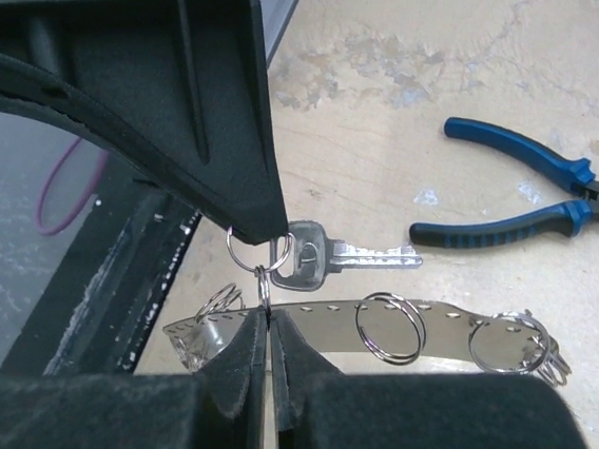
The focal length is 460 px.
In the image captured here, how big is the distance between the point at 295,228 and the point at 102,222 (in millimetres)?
301

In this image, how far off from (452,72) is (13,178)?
17.87 inches

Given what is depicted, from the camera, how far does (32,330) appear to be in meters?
0.360

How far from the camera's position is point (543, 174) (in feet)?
1.094

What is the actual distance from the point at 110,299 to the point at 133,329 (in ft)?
0.120

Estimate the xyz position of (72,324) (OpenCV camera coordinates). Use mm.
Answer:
(-182, 79, 354)

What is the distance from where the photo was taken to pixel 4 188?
18.28 inches

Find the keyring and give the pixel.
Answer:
(421, 333)

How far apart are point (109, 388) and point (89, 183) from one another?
0.450m

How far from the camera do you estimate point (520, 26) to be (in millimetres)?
423

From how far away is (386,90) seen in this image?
0.421 meters

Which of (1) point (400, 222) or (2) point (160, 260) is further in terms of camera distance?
(2) point (160, 260)

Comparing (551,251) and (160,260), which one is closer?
(551,251)

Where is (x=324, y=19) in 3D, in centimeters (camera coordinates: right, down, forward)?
(2.6, -22.4, 50.1)

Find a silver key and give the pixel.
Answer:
(348, 254)

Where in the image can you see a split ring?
(263, 286)

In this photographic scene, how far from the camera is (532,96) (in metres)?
0.378

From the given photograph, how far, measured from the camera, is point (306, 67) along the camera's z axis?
0.464 m

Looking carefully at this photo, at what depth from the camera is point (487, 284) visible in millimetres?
305
